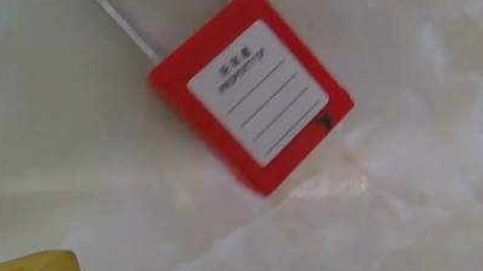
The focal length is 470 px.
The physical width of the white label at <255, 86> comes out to 0.030 metres.
